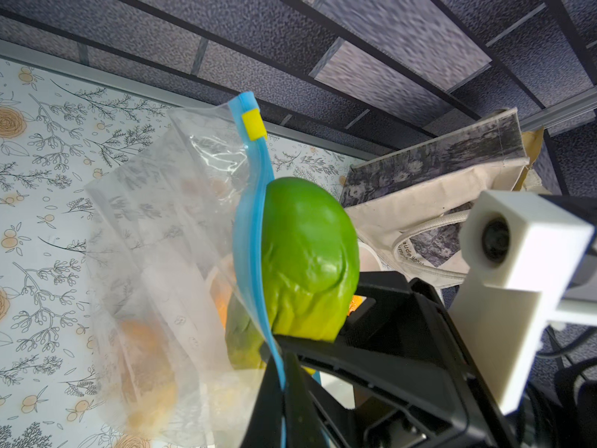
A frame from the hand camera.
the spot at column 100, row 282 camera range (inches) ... 11.6
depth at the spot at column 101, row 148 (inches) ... 13.0
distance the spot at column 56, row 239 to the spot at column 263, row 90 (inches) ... 15.2
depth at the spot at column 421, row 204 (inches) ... 18.6
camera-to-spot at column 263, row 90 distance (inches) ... 18.4
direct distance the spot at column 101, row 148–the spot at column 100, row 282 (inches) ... 6.8
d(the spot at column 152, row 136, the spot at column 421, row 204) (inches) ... 18.4
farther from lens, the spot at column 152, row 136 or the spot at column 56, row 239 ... spot at column 152, row 136
